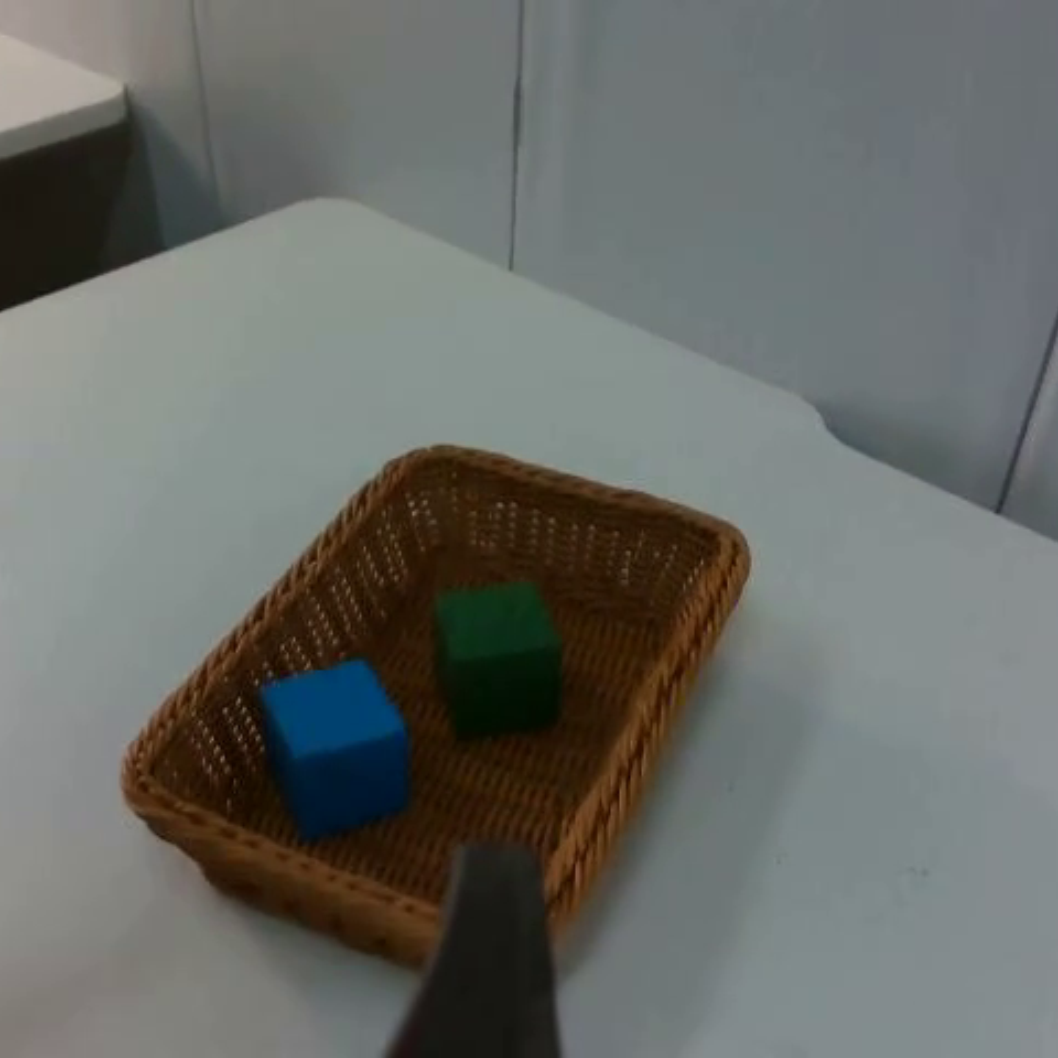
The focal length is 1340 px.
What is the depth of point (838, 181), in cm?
79.2
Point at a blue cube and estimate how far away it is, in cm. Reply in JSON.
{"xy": [338, 750], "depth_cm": 55.8}
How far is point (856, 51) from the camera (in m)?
0.747
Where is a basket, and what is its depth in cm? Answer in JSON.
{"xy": [642, 574], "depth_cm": 69.5}
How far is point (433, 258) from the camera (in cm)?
106.5
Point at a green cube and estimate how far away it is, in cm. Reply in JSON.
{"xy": [497, 638], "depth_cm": 61.0}
